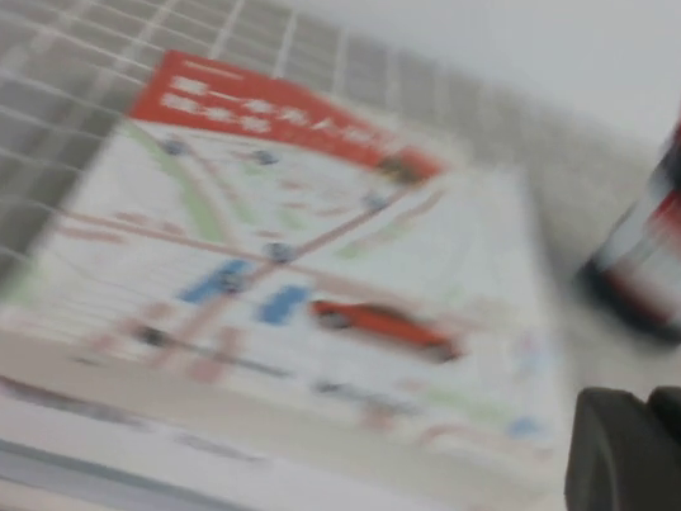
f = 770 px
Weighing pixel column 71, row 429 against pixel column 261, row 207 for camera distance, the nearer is pixel column 71, row 429.
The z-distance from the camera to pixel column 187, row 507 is 21.5 cm.
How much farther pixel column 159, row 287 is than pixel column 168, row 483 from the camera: 3.8 cm.
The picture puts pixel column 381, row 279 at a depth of 29.6 cm.
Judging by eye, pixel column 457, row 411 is 25.2 cm from the camera.
